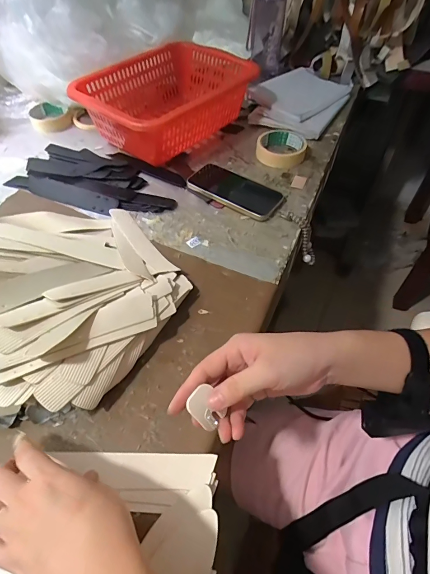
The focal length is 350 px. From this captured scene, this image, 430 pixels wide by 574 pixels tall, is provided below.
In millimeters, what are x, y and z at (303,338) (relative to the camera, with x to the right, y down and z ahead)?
(81, 47, 326)

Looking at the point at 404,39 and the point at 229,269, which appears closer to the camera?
the point at 229,269

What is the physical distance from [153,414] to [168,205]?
13.47 inches

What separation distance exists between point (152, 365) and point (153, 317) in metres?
0.057

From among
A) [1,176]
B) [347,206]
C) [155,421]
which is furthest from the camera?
[347,206]

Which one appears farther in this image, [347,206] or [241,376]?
[347,206]

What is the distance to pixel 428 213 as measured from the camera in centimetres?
153.3

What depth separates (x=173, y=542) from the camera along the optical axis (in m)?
0.313

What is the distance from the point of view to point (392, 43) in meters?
0.821

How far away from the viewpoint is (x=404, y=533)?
13.14 inches

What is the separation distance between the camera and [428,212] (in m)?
1.526

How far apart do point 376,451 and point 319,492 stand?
0.090m

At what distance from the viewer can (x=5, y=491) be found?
0.277 metres

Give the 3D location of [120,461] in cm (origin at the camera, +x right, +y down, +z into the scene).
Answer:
(-9.3, 17.1, 34.9)

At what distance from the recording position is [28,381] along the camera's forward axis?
34.3cm

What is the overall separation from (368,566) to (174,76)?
90.7 cm

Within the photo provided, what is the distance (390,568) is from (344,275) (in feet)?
3.798

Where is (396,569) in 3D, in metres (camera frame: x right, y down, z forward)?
(0.166, 0.258, 0.325)

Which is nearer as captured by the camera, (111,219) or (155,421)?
(155,421)

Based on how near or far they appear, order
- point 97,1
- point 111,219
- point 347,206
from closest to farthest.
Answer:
point 111,219 < point 97,1 < point 347,206

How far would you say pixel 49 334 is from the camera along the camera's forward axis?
357 millimetres

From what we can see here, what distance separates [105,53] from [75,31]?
6.2cm

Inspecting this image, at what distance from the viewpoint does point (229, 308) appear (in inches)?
18.27
